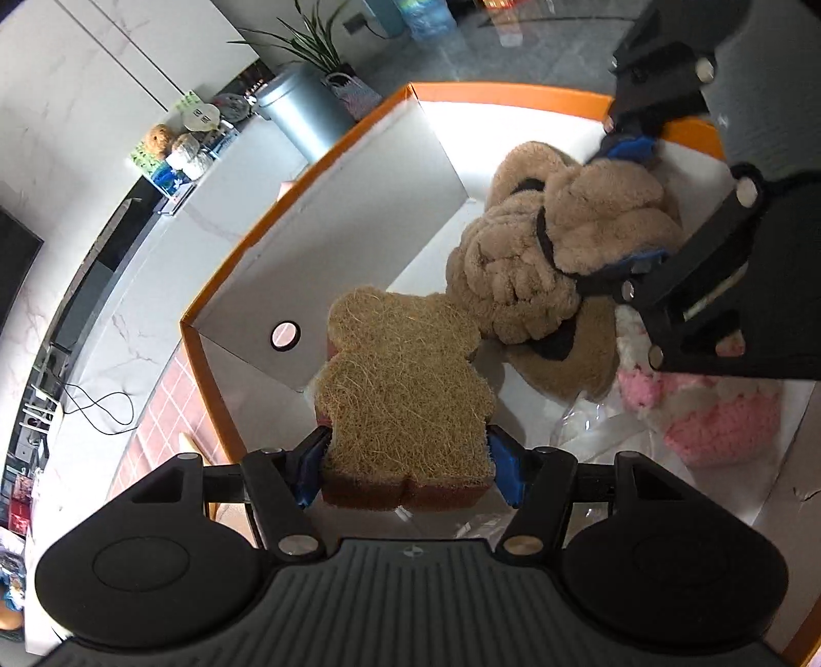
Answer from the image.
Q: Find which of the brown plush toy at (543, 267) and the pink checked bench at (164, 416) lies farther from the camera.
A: The pink checked bench.
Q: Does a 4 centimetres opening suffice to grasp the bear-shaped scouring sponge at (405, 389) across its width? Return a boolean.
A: False
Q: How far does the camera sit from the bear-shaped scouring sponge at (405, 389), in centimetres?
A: 13.4 centimetres.
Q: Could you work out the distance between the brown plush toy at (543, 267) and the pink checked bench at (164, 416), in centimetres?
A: 39.0 centimetres.
